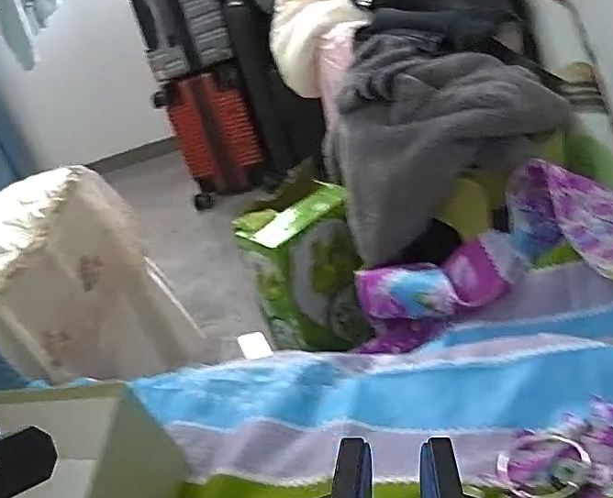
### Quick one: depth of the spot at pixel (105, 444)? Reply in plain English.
I'd estimate 14.3 in.

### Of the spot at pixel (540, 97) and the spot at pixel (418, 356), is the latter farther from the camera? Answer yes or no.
no

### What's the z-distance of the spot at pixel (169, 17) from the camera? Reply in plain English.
Looks like 58.5 in.

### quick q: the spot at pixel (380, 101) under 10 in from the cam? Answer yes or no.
no

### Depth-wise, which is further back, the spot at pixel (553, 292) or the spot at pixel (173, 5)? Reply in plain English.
The spot at pixel (173, 5), I'd say.

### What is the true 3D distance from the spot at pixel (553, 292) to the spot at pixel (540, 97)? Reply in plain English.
Around 9.3 in, point to point.

